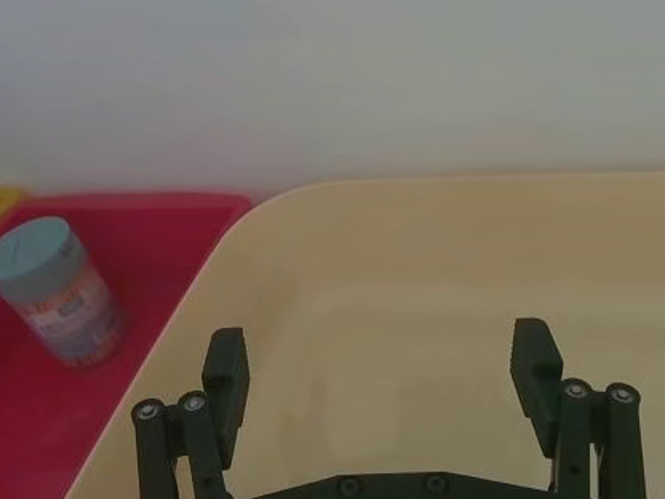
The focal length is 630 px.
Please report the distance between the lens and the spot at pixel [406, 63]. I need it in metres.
0.295 m
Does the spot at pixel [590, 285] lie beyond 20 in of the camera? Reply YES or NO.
NO
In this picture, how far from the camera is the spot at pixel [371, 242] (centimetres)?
34.7 cm
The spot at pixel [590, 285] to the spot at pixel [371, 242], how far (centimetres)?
11.8 cm
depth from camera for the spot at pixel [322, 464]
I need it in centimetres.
30.6 cm
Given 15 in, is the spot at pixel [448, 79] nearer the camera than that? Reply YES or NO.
YES
